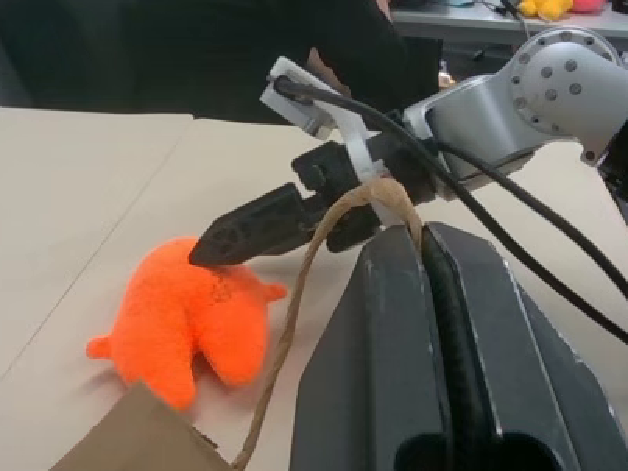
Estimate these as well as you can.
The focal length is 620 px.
Q1. Of point 488,102 and point 28,290, which has the smaller depth?
A1. Point 488,102.

Q2. What depth would a depth sensor at the camera report for point 127,384?
A2. About 13.7 in.

Q3. I want to know how far point 421,139 is from the camera.
A3. About 13.2 in.

Q4. What's the range from the camera to point 307,91?
A4. About 13.3 in.

Q5. Using depth, how far is point 421,139 from point 307,91?
A5. About 2.7 in.

Q6. Tell me the distance between the camera and point 7,435.
A6. About 13.4 in.

Q7. How far away does point 596,152 sit from the point where this was shot?
A7. About 12.3 in.

